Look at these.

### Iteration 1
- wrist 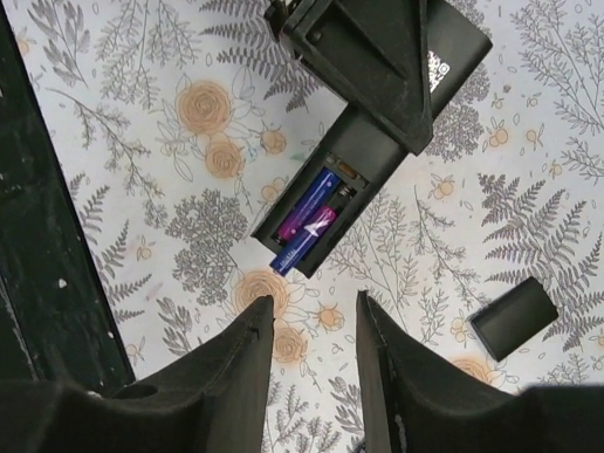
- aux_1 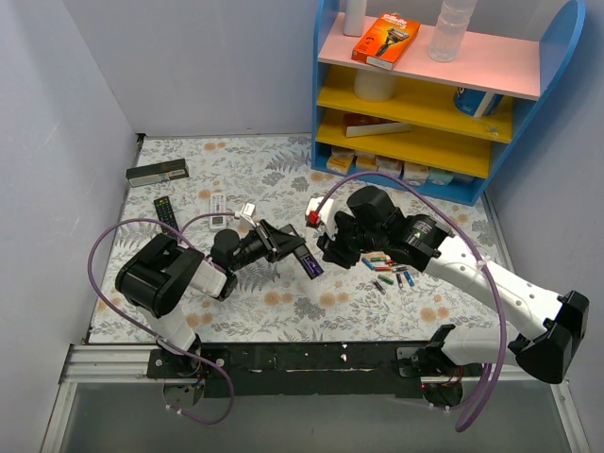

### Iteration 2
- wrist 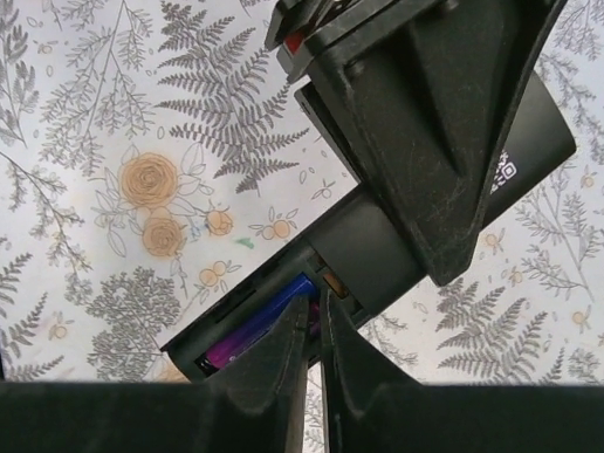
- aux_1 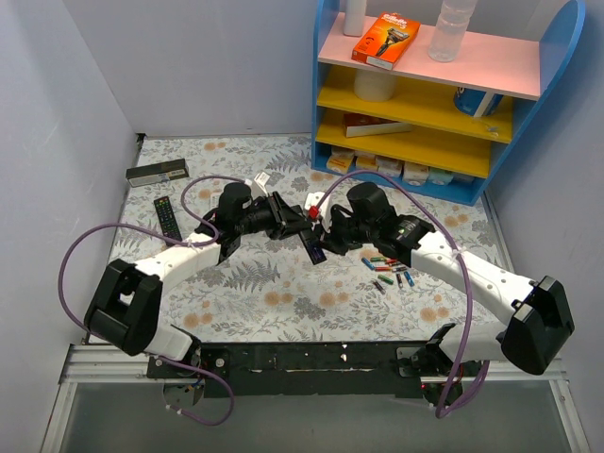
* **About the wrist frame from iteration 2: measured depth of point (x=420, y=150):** 13.1 cm.
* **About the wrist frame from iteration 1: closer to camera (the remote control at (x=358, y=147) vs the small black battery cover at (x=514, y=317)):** The remote control.
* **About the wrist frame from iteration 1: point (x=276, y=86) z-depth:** 34.9 cm.
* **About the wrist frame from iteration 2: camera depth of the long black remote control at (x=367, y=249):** 14.6 cm.
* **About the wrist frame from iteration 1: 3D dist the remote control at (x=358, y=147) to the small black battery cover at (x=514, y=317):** 20.7 cm.
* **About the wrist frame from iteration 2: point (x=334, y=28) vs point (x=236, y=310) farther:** Point (x=236, y=310).
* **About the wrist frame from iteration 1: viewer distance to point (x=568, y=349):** 35.1 cm.
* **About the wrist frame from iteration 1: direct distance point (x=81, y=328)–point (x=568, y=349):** 37.6 cm.
